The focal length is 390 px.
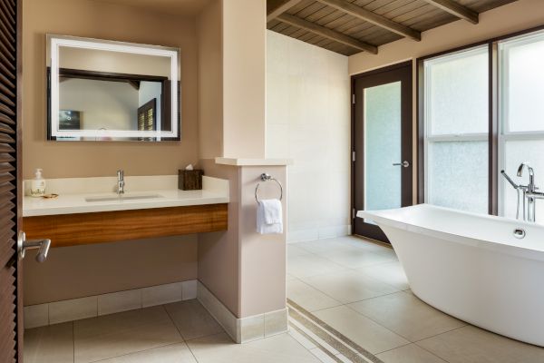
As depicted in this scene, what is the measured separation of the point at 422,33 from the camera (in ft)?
13.3

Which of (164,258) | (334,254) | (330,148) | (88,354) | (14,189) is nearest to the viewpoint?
(14,189)

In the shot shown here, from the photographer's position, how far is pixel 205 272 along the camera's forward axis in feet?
9.20

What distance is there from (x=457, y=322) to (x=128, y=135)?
2.52 meters

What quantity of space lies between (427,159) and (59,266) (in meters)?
3.49

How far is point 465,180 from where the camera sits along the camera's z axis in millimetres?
3787

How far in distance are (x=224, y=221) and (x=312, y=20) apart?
2787 millimetres

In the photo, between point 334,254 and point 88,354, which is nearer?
point 88,354

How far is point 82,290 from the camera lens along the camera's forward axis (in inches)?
102

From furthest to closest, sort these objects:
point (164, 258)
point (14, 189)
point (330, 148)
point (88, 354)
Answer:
point (330, 148) → point (164, 258) → point (88, 354) → point (14, 189)

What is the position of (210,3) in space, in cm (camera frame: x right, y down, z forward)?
(-41, -120, 265)

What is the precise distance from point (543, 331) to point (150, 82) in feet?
9.44

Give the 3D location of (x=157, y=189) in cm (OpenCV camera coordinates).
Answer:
(-83, 6, 284)

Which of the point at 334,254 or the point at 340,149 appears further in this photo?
the point at 340,149

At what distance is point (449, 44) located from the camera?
149 inches

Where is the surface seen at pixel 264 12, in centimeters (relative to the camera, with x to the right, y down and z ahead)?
(-5, -113, 263)

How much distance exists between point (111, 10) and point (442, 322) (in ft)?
9.90

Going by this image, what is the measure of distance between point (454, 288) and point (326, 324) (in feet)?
2.86

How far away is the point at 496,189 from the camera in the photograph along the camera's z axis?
3467 millimetres

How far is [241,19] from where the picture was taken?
255cm

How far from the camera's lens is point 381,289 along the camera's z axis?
10.3 feet

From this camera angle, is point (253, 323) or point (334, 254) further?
point (334, 254)

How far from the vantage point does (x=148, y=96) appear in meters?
2.74
